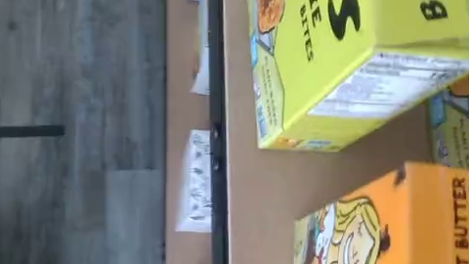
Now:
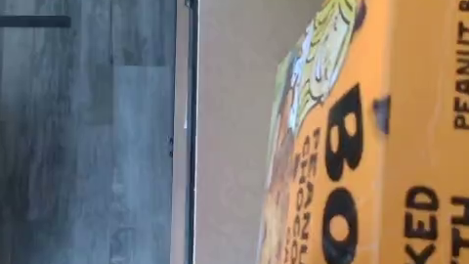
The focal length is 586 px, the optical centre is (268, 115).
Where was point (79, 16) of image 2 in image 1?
[73, 125]
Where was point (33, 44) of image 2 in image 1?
[29, 153]
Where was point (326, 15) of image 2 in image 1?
[349, 212]
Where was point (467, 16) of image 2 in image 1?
[461, 251]
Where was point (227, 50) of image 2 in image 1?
[253, 211]
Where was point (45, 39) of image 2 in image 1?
[40, 148]
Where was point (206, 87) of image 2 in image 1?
[237, 244]
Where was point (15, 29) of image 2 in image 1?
[11, 140]
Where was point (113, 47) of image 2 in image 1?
[106, 153]
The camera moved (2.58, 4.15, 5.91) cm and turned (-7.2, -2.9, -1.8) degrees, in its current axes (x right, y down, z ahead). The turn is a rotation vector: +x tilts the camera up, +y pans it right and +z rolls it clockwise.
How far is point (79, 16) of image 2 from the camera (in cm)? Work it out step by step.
In image 1: (73, 125)
Lens distortion: small
Without the rotation = (73, 125) rotated by (7.2, 2.9, 1.8) degrees = (105, 46)
Shift in y = 46 - 16 = 30 px
Pixels from centre = 46 - 115 = -69 px
Depth = (focal length · move down - pixels from centre · move ahead) / shift = (586 · 4.15 - (-69) · 5.91) / 30 = (2431.9 - (-407.79)) / 30 = 2839.69 / 30 = 94.7 cm
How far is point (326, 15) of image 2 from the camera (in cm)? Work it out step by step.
In image 1: (349, 212)
Lens distortion: small
Without the rotation = (349, 212) rotated by (7.2, 2.9, 1.8) degrees = (376, 141)
Shift in y = 141 - 15 = 126 px
Pixels from centre = 141 - 115 = 26 px
Depth = (focal length · move down - pixels from centre · move ahead) / shift = (586 · 4.15 - 26 · 5.91) / 126 = (2431.9 - 153.66) / 126 = 2278.24 / 126 = 18.1 cm
